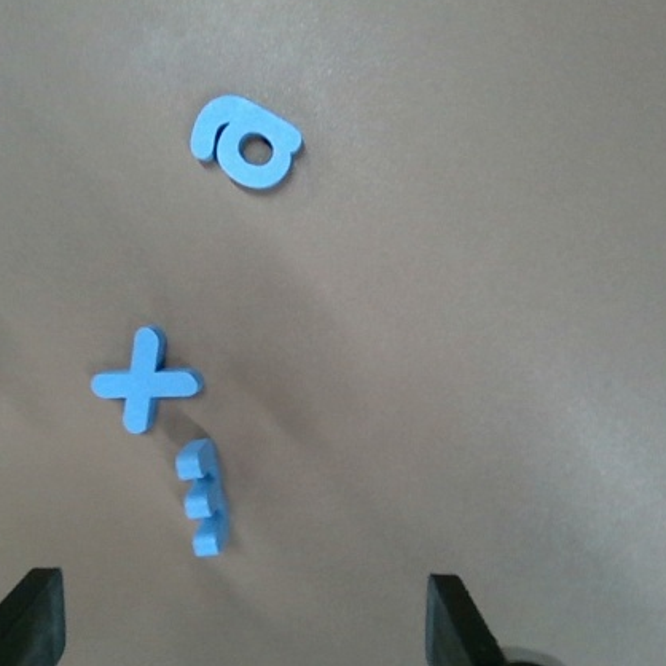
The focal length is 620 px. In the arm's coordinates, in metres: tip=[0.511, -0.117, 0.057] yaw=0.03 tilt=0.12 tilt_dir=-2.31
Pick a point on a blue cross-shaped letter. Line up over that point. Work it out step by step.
Blue cross-shaped letter: at (144, 384)
Where the gripper would land: (272, 506)
Gap right in the image ≈ -0.043 m
Gap up in the image ≈ 0.048 m
Image right, in the arm's axes = (cos(yaw), sin(yaw)) = (cos(0.03), sin(0.03)) = (1.000, 0.030)
Image up, in the arm's axes = (-sin(yaw), cos(yaw)) = (-0.030, 1.000)
Move = gap right · image right + gap up · image up = -0.043 · (1.000, 0.030) + 0.048 · (-0.030, 1.000) = (-0.044, 0.047) m
Target = tip + move = (0.511, -0.117) + (-0.044, 0.047) = (0.467, -0.070) m
Distance to move = √((-0.044)² + 0.047²) = 0.064 m
Already lined up (within 0.02 m)? 0.064 ≥ 0.02, so no
